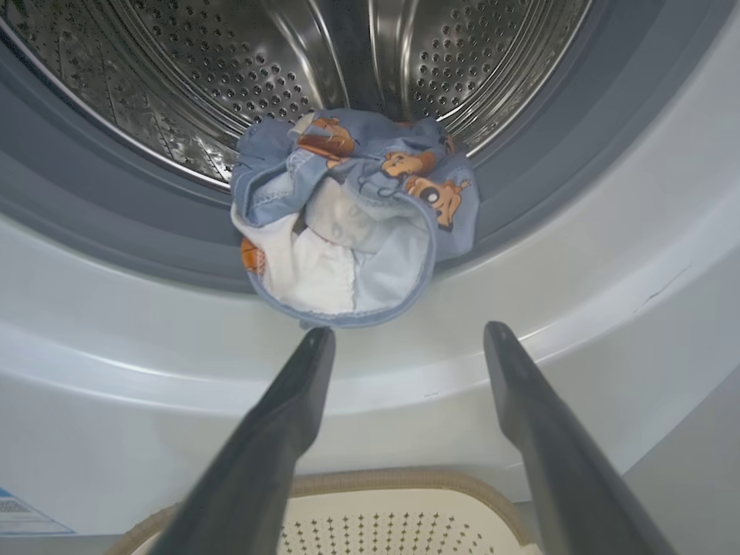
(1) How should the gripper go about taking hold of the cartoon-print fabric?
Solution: Pinch a bunched fold of the fabric firmly and pull it out gently so it doesn't snag or stretch.
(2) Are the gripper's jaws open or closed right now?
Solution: The gripper is open, with a wide gap between its two fingers.
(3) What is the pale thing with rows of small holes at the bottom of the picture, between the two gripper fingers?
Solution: It looks like a cream-colored laundry basket with a tan rim.
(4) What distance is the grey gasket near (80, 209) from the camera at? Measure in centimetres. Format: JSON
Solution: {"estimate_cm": 16.8}
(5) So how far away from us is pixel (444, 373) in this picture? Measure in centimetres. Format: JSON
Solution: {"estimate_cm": 21.2}
